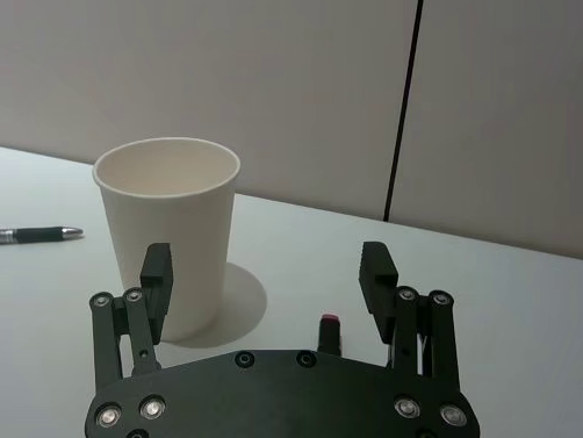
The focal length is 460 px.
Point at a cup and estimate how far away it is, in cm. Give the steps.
Location: (195, 173)
Edges: (158, 139), (209, 322)
Span in pixels = sqrt((209 - 158)**2 + (322 - 139)**2) = 190 px
Actual span ~ 13.1 cm
Distance = focal length * actual span / span in pixels = 460 * 13.1 / 190 = 31.7 cm
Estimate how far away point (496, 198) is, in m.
0.398
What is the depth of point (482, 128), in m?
0.379
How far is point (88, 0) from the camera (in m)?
0.466
